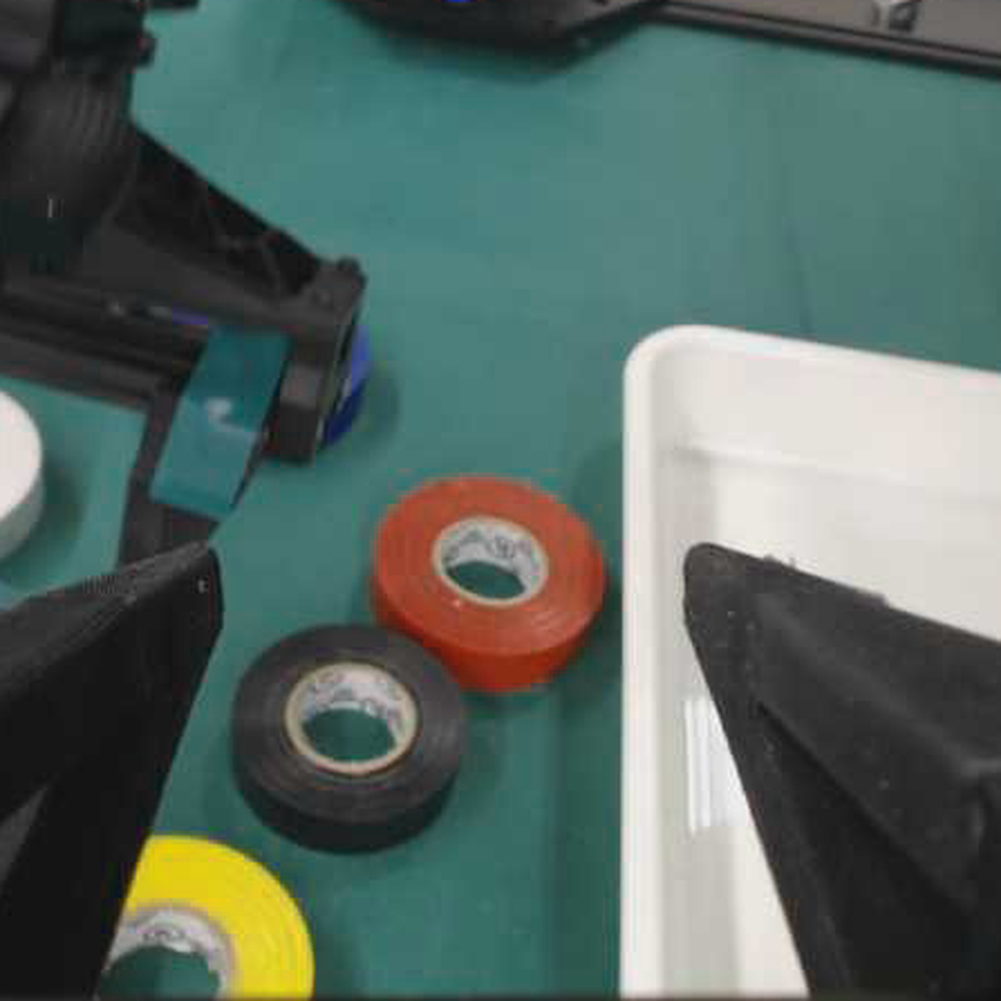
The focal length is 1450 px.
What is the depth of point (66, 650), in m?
0.113
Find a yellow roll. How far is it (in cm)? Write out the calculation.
Location: (204, 901)
Edge pixels: (210, 967), (250, 860)
Size in the image = sqrt((250 - 210)^2 + (967 - 860)^2) = 114 px
Physical size ≈ 2.7 cm
Distance from the camera = focal length * physical size / size in the image = 1450 * 2.7 / 114 = 34.3 cm
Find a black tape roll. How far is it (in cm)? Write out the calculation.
Location: (328, 805)
Edge pixels: (234, 738), (464, 738)
Size in the image = 464 - 234 = 230 px
Physical size ≈ 6.3 cm
Distance from the camera = focal length * physical size / size in the image = 1450 * 6.3 / 230 = 39.7 cm
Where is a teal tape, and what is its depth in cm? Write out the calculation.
Location: (213, 435)
Edge pixels: (179, 403), (259, 433)
Size in the image = sqrt((259 - 179)^2 + (433 - 403)^2) = 85 px
Physical size ≈ 1.8 cm
Distance from the camera = focal length * physical size / size in the image = 1450 * 1.8 / 85 = 30.7 cm
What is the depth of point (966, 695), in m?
0.100
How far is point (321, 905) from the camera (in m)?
0.377
